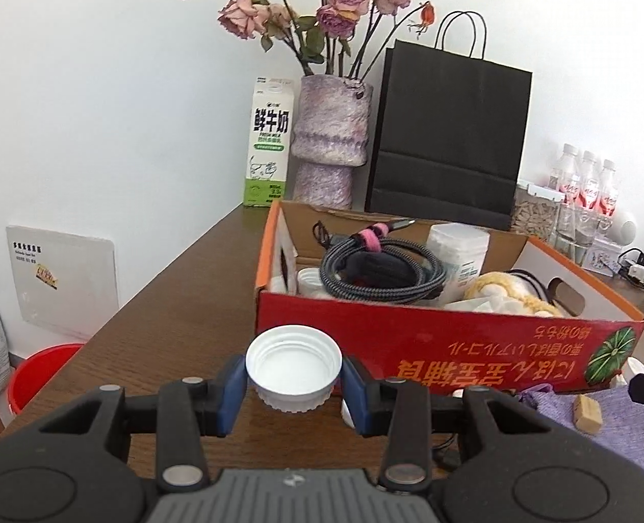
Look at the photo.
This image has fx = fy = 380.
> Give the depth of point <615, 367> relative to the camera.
25.4 cm
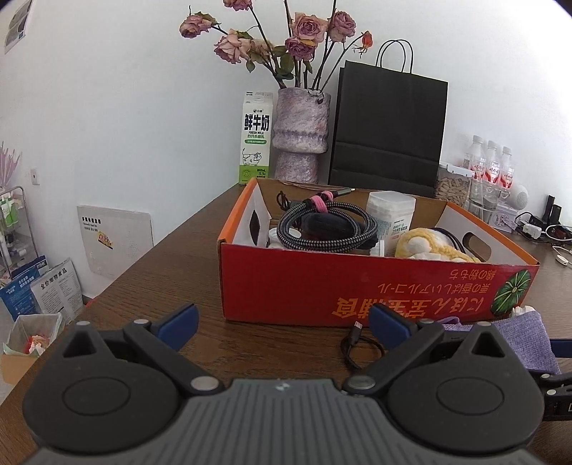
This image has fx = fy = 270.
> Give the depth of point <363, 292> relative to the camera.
19.4 cm
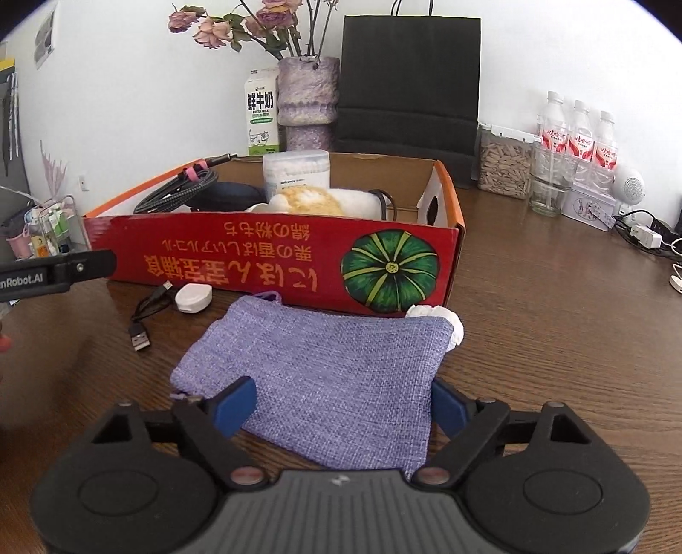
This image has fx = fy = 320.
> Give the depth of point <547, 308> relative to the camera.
22.9 cm
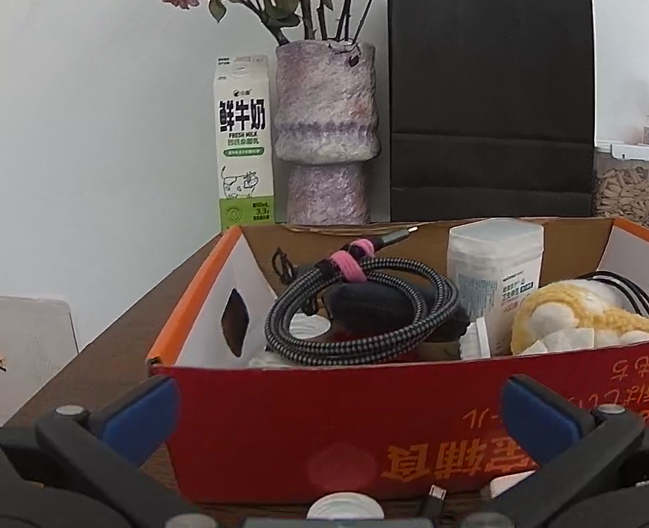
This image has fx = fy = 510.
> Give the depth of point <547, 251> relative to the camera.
40.4 cm
